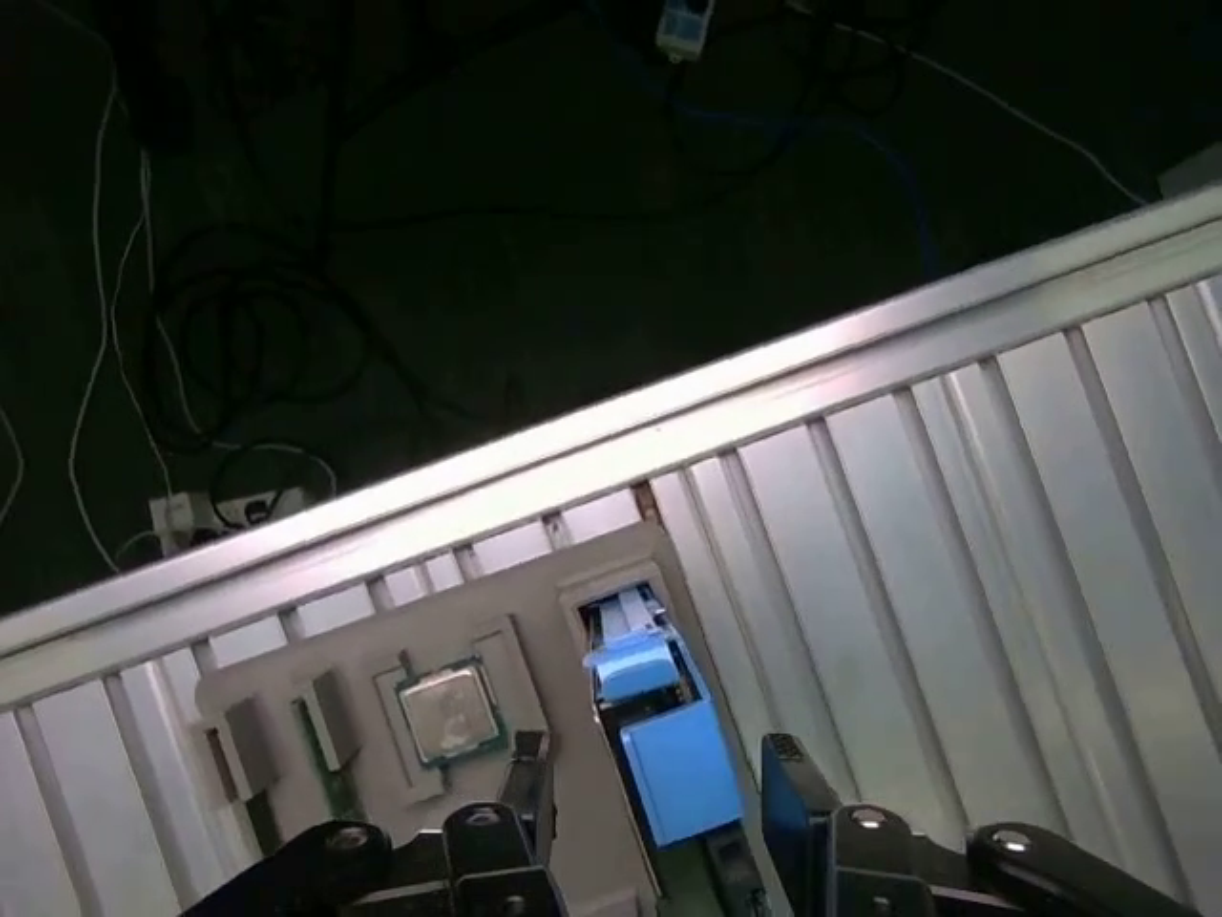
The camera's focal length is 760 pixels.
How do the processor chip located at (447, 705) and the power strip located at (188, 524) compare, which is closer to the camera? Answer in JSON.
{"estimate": "processor chip"}
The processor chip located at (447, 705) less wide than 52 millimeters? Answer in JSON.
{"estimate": true}
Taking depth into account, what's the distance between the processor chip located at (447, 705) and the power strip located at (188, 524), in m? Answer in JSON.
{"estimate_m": 0.965}
